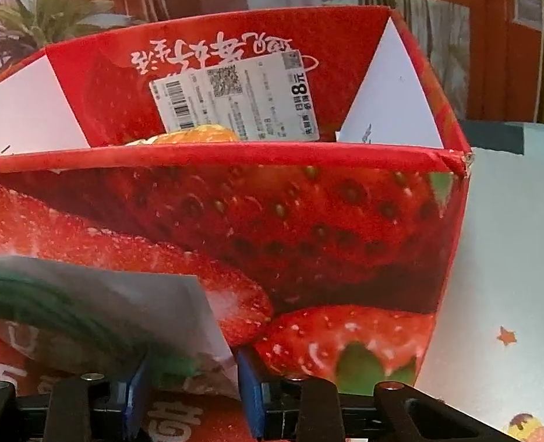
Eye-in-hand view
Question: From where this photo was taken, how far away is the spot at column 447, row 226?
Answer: Approximately 117mm.

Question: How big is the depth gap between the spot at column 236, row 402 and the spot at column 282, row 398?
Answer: The spot at column 236, row 402 is 100mm farther back.

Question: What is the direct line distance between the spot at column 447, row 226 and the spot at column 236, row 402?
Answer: Approximately 131mm.

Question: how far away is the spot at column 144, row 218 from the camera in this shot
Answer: Roughly 138mm from the viewpoint.

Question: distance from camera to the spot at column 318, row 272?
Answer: It's 137mm away.

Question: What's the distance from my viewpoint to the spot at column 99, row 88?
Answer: Somewhere near 356mm.

